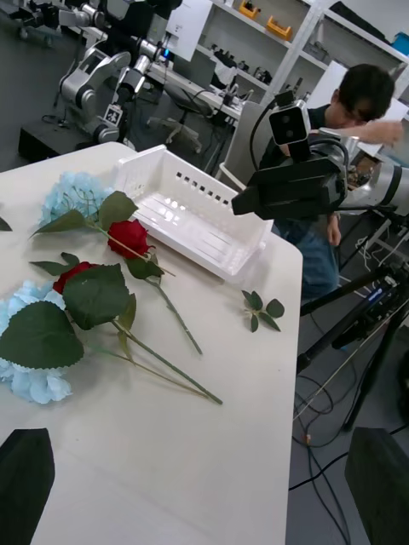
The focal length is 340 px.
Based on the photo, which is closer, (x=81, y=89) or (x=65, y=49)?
(x=81, y=89)

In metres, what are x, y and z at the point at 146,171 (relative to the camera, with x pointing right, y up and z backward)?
(-0.145, 0.265, -0.872)

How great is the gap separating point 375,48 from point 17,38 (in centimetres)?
486.2

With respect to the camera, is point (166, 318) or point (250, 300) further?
point (250, 300)

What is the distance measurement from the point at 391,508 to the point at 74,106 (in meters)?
2.290

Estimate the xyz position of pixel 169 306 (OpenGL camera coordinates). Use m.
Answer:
(-0.061, -0.064, -0.625)

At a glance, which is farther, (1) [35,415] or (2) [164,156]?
(2) [164,156]

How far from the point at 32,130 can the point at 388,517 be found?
253.7 centimetres

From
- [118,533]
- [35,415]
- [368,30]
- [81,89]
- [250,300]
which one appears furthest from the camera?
[368,30]

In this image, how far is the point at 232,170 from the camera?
166.4cm

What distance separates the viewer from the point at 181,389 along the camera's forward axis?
50.2cm

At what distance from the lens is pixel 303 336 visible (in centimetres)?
217.5

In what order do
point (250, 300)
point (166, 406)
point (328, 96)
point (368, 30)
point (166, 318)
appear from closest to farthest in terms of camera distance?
point (166, 406) < point (166, 318) < point (250, 300) < point (328, 96) < point (368, 30)

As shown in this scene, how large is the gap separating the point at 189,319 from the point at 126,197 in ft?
0.872

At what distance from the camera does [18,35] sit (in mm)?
4267

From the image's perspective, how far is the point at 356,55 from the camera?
488.5 cm

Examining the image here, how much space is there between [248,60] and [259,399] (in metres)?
5.951

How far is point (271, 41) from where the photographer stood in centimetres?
504.1

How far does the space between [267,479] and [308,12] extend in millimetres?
5955

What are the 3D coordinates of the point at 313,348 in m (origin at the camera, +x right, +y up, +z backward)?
(0.422, -0.291, -1.274)

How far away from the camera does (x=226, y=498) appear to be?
16.22 inches

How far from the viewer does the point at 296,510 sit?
1.267 m

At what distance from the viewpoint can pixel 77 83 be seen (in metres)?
1.883
